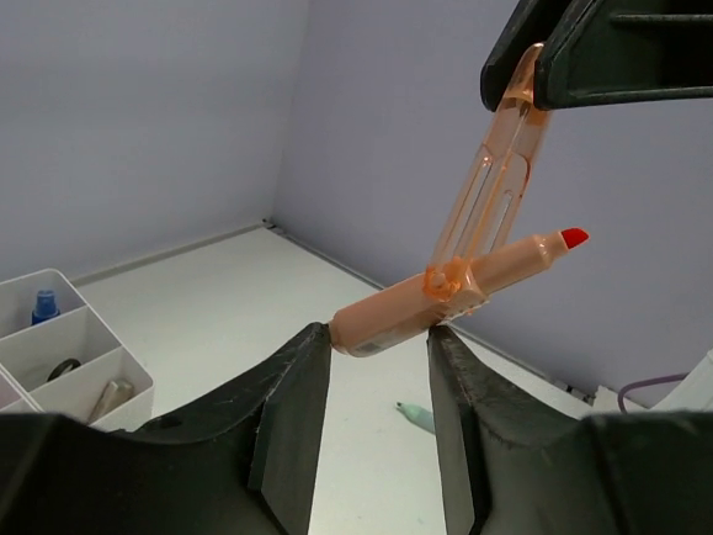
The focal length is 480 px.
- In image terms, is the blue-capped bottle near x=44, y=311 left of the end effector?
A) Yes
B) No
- A) Yes
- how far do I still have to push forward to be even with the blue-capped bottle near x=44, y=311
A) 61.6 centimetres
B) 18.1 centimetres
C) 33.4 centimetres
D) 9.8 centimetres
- B) 18.1 centimetres
